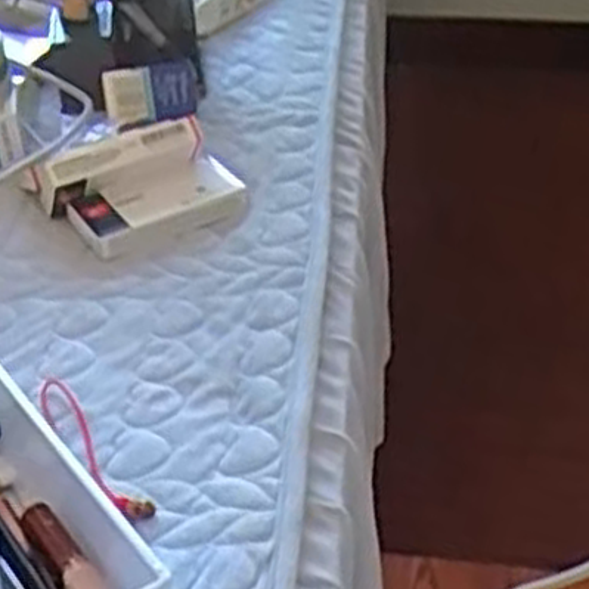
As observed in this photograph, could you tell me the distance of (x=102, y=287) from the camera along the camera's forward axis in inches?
31.75

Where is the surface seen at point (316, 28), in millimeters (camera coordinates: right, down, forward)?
(21, -255, 1091)

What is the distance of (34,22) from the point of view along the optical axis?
107.4 centimetres

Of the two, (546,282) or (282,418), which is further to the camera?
(546,282)

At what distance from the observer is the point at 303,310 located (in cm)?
74.5

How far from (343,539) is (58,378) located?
0.723ft

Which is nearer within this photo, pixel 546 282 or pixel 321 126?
pixel 321 126

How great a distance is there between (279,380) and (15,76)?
1.485 ft

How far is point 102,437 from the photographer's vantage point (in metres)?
0.67

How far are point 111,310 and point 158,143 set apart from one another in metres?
0.15

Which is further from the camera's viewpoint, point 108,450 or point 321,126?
point 321,126

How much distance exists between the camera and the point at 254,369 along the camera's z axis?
707 mm

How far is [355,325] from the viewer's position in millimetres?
765

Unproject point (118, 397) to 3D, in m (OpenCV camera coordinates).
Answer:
(-0.110, 0.065, 0.696)

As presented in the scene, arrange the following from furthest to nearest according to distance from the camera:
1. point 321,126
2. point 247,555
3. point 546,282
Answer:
point 546,282 → point 321,126 → point 247,555

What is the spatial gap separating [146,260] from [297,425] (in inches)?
8.52

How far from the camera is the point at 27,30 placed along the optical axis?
1.08 metres

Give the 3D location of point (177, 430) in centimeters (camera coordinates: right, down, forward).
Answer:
(-7.0, 8.2, 67.1)

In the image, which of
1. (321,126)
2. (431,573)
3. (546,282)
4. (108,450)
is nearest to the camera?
(108,450)

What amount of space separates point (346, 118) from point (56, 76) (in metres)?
0.26

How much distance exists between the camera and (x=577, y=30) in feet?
6.41

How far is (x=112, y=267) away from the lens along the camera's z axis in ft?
2.71

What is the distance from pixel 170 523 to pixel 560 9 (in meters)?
1.66
